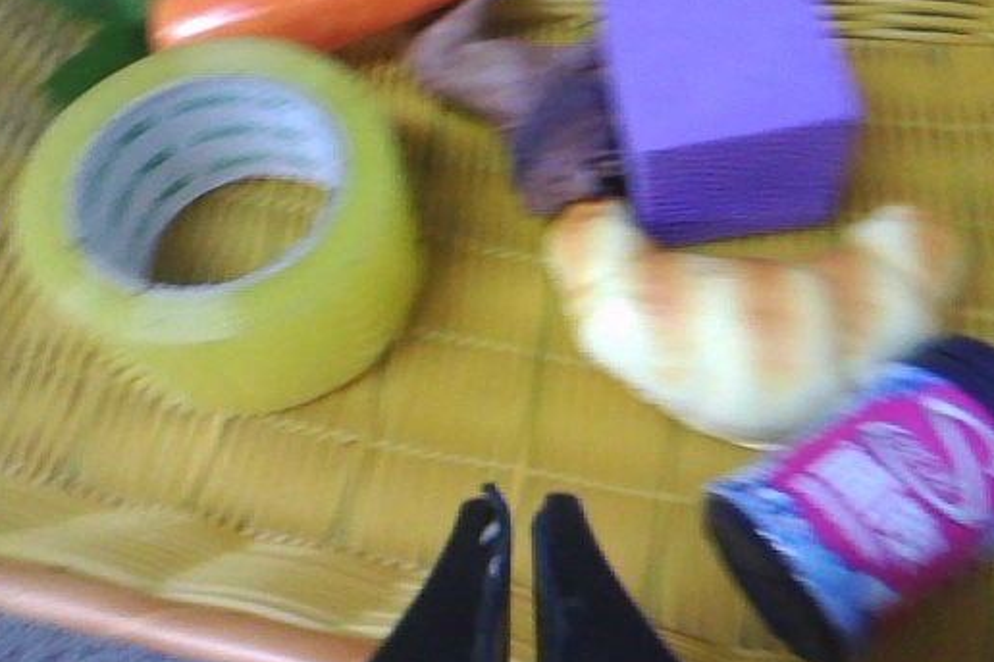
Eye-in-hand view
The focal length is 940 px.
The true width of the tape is 10.7 centimetres.
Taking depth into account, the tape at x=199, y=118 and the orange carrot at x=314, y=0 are 6.0 centimetres apart.
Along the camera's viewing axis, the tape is 30.8 centimetres out.
